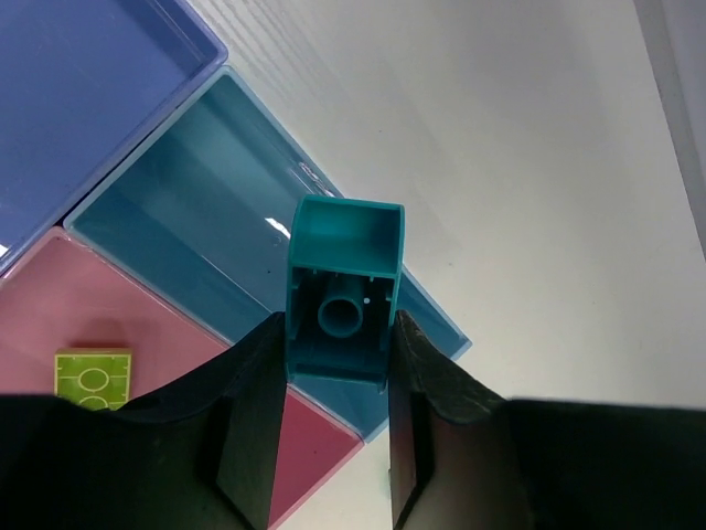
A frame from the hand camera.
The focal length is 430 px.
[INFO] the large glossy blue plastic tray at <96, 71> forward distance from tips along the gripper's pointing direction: 9 cm
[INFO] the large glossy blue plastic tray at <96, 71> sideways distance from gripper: Left: 10 cm
